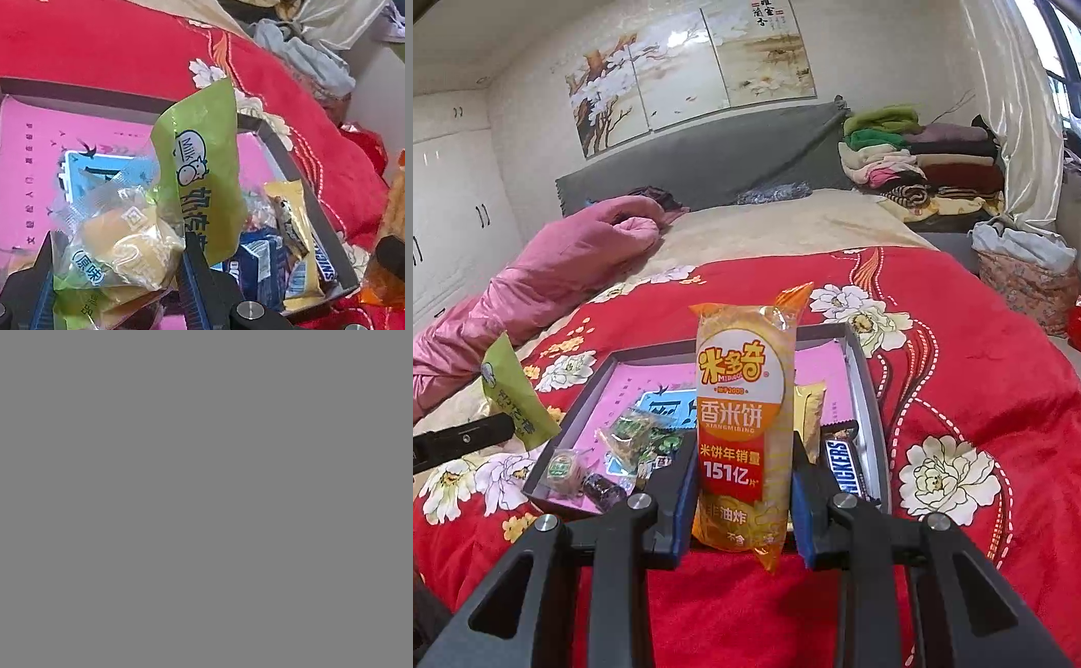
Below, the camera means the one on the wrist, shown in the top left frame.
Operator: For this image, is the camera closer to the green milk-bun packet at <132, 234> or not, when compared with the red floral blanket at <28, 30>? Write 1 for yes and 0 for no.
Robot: 1
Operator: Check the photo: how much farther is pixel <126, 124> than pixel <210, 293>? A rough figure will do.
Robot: about 10 inches
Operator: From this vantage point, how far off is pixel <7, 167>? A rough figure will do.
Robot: about 9 inches
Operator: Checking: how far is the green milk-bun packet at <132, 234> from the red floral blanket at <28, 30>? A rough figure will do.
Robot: about 15 inches
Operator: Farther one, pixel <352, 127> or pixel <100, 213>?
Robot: pixel <352, 127>
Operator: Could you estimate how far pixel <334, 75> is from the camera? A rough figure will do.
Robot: about 57 inches
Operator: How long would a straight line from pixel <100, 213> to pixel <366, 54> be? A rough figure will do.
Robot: about 77 inches
